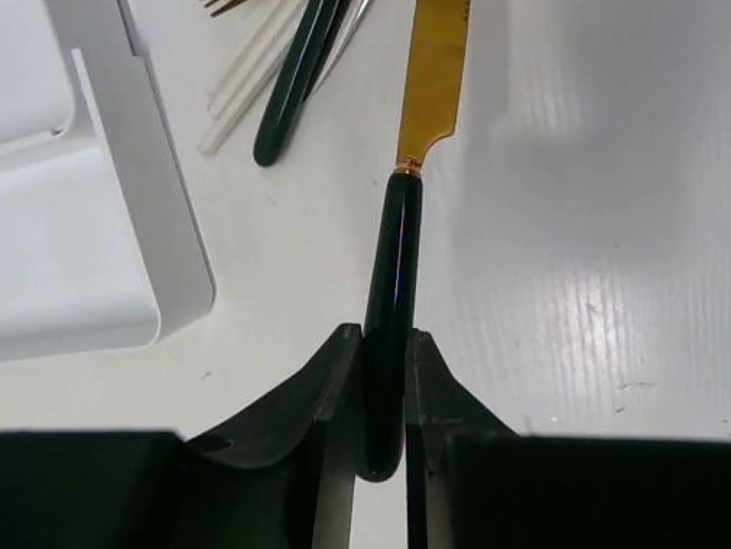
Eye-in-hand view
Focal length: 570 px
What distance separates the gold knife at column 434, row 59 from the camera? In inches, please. approx. 6.1 inches
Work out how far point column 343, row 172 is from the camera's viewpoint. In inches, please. approx. 10.2 inches
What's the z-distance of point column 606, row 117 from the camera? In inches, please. approx. 8.4 inches
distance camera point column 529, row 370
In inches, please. approx. 10.0 inches
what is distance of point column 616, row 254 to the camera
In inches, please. approx. 8.9 inches
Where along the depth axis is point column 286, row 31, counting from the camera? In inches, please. approx. 9.9 inches
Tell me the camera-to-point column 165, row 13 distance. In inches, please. approx. 10.7 inches
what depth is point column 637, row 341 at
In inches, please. approx. 9.1 inches
